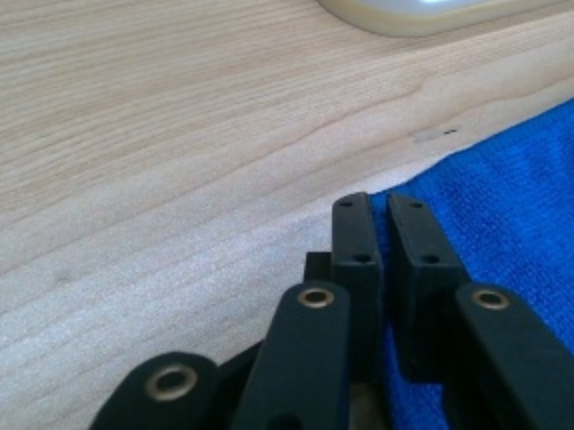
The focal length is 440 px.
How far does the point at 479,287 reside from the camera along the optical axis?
2.76 inches

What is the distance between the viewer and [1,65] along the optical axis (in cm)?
13.6

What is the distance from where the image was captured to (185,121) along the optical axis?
0.434 ft

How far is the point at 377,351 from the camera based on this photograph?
0.262ft

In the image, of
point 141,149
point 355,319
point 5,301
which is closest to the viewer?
point 355,319

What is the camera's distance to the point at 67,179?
119 millimetres

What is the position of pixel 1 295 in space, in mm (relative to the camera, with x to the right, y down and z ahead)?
(-63, 18, 103)

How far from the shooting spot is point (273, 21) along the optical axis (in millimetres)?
159

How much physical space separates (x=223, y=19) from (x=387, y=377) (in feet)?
0.433

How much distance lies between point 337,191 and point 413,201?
3.2 cm

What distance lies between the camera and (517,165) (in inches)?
5.21

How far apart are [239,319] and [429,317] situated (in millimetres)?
47

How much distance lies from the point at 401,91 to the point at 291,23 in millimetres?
49

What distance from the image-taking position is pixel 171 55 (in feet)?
0.476

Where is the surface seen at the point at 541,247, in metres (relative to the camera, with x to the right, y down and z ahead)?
(0.073, 0.009, 0.118)

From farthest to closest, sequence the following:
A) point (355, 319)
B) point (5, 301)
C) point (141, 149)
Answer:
point (141, 149), point (5, 301), point (355, 319)

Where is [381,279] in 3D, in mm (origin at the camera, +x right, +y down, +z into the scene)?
(17, 12, 77)

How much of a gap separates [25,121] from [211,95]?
5.1 cm

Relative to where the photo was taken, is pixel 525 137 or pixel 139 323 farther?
pixel 525 137

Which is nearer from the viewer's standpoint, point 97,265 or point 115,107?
point 97,265

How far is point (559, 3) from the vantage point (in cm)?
18.8
